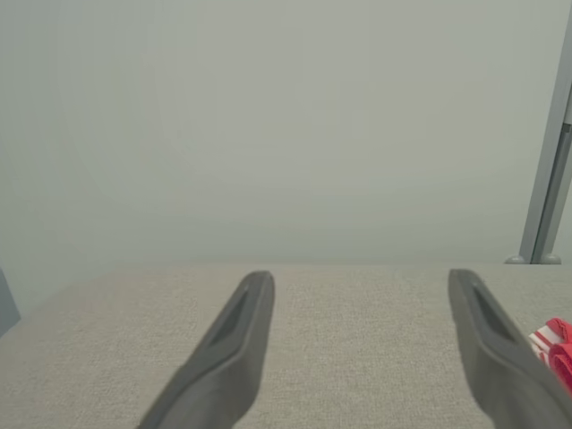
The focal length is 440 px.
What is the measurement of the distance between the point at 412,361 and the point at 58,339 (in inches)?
12.22

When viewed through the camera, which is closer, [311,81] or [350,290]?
[350,290]

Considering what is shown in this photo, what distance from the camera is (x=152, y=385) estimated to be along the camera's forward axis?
337mm

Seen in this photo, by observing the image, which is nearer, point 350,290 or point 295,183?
point 350,290

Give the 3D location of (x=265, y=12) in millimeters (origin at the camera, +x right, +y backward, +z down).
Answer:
(-27, -674, -292)

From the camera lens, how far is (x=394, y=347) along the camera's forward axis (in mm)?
347

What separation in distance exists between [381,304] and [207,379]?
14.26 inches

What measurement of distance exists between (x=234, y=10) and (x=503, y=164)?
0.493 m

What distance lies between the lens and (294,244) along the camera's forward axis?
805 millimetres

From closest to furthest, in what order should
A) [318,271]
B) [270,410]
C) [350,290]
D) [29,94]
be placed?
1. [270,410]
2. [350,290]
3. [318,271]
4. [29,94]

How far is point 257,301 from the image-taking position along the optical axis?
0.093m

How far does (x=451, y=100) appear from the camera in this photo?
2.265 ft

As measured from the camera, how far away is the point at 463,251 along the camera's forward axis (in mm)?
781

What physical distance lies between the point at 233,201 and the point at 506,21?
1.720 feet

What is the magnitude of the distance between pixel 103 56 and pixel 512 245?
2.460 feet

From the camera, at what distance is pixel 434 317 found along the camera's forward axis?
15.11 inches

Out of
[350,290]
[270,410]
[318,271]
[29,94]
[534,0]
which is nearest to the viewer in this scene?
[270,410]

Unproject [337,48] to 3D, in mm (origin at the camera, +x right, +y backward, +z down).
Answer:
(79, -682, -251)

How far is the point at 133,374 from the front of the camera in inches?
13.92

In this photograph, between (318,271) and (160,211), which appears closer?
(318,271)

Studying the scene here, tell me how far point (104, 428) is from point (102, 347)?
0.101m

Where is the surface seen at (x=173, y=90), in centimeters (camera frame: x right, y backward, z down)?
(-16.7, -72.5, -18.8)

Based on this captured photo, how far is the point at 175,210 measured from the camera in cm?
79.8
